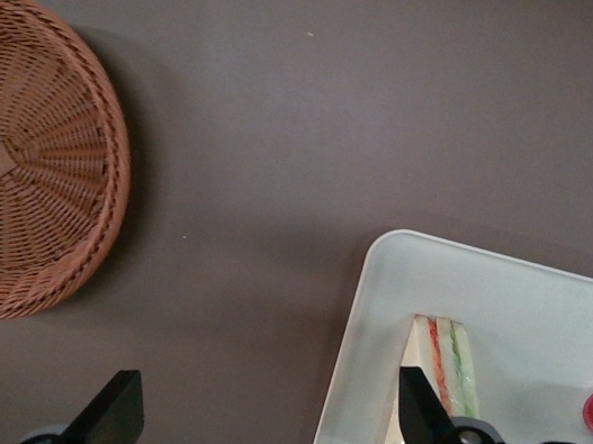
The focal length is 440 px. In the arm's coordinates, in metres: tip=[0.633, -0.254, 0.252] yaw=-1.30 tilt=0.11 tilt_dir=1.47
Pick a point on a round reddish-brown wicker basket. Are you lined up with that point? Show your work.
Round reddish-brown wicker basket: at (33, 152)
Where the gripper would land: (314, 237)
Error right in the image ≈ -0.266 m
Error up in the image ≈ 0.083 m
Image right, in the arm's axes = (cos(yaw), sin(yaw)) = (cos(-1.30), sin(-1.30)) = (0.267, -0.964)
Image up, in the arm's axes = (-sin(yaw), cos(yaw)) = (0.964, 0.267)
Move = error right × image right + error up × image up = -0.266 × (0.267, -0.964) + 0.083 × (0.964, 0.267) = (0.009, 0.279) m
Target = tip + move = (0.633, -0.254) + (0.009, 0.279) = (0.642, 0.025) m
Distance to move = √(0.009² + 0.279²) = 0.279 m
Lined up (within 0.02 m)? 0.279 ≥ 0.02, so no
